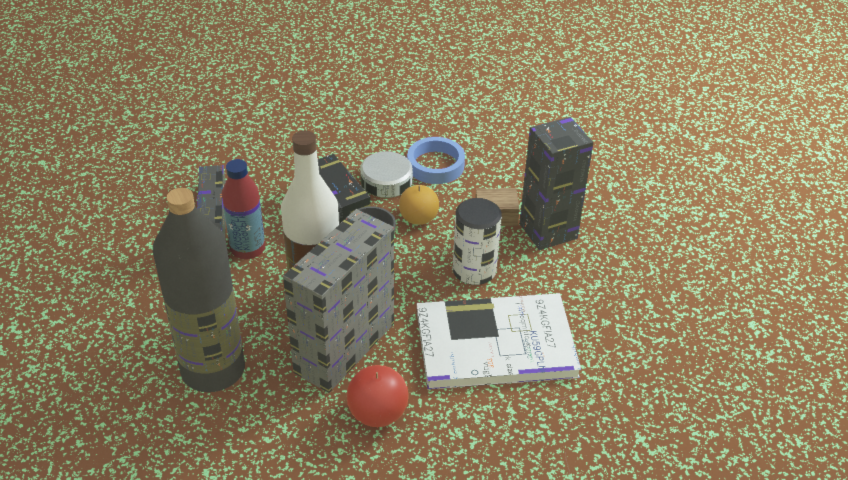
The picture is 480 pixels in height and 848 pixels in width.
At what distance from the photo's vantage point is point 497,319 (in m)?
1.47

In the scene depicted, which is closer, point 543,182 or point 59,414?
point 59,414

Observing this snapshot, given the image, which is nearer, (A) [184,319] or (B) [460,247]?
(A) [184,319]

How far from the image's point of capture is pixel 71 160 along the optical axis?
1.73 meters

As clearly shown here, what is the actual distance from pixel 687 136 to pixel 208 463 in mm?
1006

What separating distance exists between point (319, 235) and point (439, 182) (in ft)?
1.25

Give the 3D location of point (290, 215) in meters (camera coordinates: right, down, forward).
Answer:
(-0.176, -0.032, 1.357)

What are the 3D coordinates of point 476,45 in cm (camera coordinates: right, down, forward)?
(10.2, -37.9, 200.9)

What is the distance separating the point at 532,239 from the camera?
1.61 metres

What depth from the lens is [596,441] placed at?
1338mm

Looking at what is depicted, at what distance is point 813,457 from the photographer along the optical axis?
132.6cm

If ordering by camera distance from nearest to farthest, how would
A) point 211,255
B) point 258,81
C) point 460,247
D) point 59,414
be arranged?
point 211,255, point 59,414, point 460,247, point 258,81

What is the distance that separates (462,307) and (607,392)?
0.779 ft

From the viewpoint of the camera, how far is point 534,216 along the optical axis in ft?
5.17

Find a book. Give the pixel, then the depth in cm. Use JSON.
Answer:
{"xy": [496, 341], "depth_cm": 143.5}

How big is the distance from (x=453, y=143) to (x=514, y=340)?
440 mm

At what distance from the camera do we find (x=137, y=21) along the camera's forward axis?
6.726ft

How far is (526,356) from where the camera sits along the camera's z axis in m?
1.42
